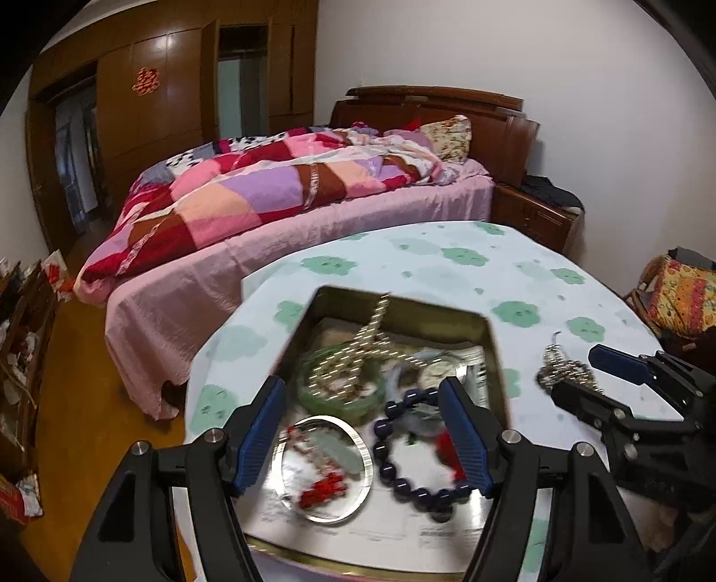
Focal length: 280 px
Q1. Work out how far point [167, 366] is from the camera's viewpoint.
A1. 645 mm

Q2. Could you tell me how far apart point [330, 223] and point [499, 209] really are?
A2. 1139 mm

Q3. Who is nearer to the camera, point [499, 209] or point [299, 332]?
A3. point [299, 332]

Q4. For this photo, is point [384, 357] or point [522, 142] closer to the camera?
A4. point [384, 357]

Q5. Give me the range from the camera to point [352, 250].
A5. 358 mm

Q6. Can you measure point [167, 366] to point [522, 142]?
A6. 2047 mm

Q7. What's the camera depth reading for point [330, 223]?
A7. 857 mm

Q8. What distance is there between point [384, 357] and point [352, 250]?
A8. 195 mm

